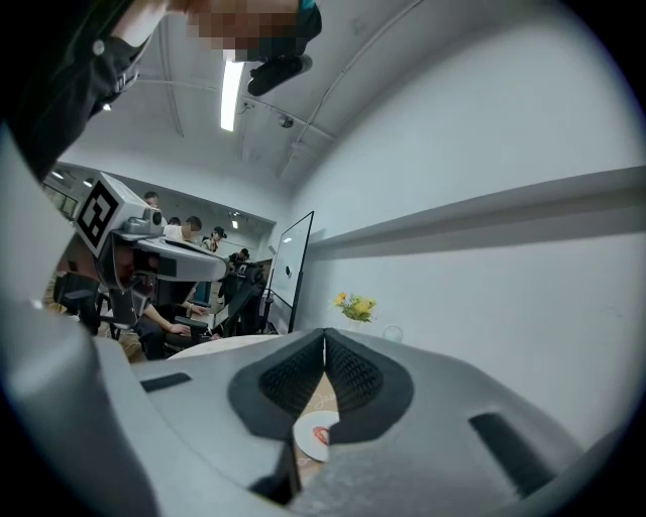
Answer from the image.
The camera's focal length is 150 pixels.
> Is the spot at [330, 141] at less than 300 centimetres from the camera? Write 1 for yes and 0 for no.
1
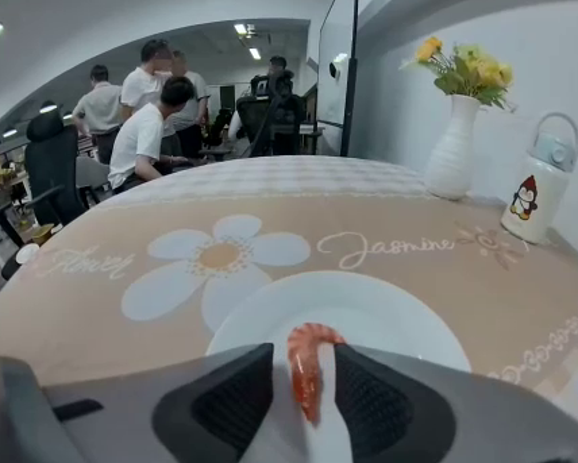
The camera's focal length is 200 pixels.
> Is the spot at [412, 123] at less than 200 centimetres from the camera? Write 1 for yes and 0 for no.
1
